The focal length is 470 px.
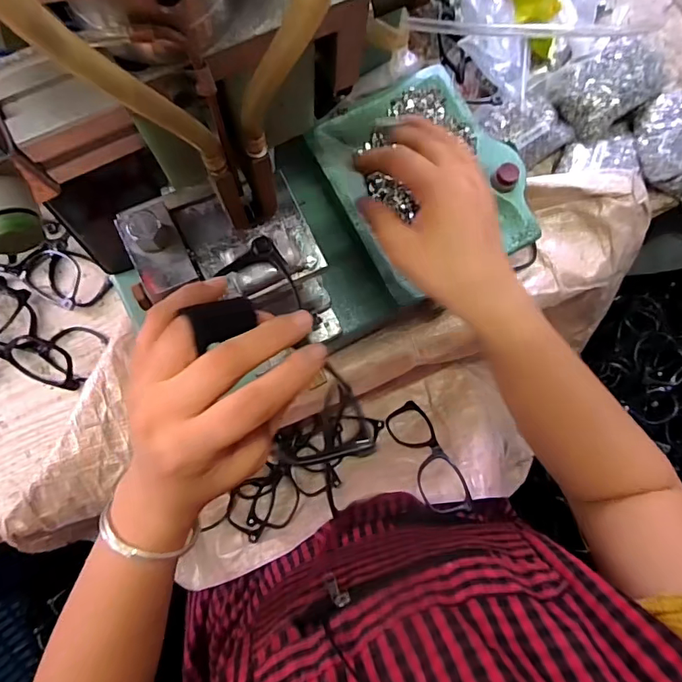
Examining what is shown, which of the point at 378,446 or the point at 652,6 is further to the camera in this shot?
the point at 652,6

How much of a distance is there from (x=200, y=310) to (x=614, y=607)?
27.7 cm

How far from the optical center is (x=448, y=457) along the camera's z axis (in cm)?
54.8

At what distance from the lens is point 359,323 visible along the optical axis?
1.509ft

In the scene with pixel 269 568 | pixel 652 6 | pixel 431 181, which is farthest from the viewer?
pixel 652 6

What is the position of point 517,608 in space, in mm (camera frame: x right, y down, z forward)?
(102, 154, 273)

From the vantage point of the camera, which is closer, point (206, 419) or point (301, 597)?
point (206, 419)

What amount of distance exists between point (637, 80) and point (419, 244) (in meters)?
0.443

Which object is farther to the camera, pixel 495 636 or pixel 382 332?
pixel 382 332

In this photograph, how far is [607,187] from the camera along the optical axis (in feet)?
1.710

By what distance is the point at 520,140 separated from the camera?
1.717 feet

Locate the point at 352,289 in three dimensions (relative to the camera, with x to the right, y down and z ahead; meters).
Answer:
(0.011, -0.050, 0.468)

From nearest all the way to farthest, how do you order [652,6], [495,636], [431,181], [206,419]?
[206,419] → [495,636] → [431,181] → [652,6]

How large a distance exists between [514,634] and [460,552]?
70 mm

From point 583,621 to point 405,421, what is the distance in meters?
0.345

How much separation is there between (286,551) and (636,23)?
81.4cm

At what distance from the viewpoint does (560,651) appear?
244mm

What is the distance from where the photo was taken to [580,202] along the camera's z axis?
531 millimetres

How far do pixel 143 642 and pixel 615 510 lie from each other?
34.9 centimetres

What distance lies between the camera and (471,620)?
267mm

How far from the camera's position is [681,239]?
0.874 metres

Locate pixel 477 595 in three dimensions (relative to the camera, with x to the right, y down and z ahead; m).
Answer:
(0.082, 0.153, 0.285)

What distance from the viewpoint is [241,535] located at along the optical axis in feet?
1.789
